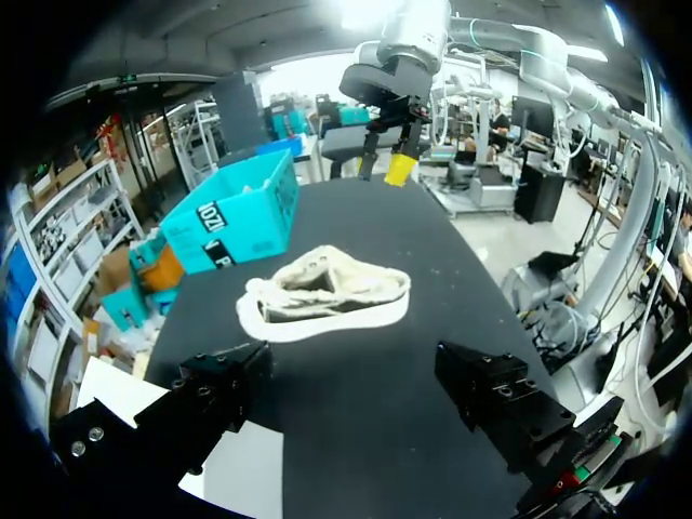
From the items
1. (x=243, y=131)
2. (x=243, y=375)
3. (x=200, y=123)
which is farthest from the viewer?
(x=200, y=123)

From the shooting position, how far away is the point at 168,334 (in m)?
0.34

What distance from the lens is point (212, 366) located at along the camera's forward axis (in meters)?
0.07

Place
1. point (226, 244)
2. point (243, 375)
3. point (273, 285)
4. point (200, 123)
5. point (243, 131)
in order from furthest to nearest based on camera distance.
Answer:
point (200, 123) → point (243, 131) → point (226, 244) → point (273, 285) → point (243, 375)

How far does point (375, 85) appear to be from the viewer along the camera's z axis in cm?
21.1

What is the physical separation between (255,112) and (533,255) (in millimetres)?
2424

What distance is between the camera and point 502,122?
6.775 feet

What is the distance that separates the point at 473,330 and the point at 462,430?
0.491 feet

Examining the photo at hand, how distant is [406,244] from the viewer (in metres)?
0.46

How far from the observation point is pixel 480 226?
5.680ft

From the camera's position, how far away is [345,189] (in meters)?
0.72

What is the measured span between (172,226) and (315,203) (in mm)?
409

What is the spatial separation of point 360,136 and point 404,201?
4.079 feet

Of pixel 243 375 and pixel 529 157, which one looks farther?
pixel 529 157

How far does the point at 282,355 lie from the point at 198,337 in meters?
0.18

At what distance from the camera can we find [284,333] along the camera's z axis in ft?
1.01

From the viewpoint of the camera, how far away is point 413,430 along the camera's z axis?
0.680 feet

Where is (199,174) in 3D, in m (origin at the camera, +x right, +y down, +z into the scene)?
(-2.724, -1.626, 3.170)

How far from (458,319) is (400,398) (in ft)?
0.49

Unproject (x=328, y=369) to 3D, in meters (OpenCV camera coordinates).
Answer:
(-0.033, 0.138, 0.284)

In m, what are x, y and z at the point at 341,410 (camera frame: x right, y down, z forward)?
(-0.014, 0.176, 0.239)

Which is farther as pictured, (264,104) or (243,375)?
(264,104)

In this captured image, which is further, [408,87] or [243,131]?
[243,131]
